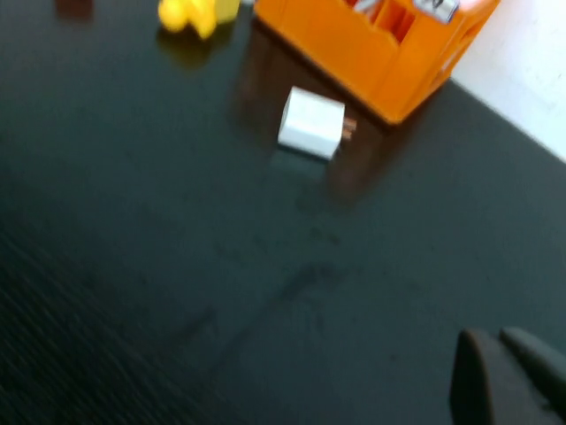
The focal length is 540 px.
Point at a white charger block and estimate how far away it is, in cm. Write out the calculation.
Pixel: (313, 117)
Edges: (283, 114), (341, 133)
Span in pixels = √((341 − 283)² + (133 − 114)²) = 61 px
True span ≈ 5.4 cm
Distance = focal length × true span ÷ span in pixels = 540 × 5.4 ÷ 61 = 47.8 cm
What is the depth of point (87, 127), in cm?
43.1
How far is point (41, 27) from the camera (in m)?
0.470
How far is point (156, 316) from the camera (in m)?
0.367
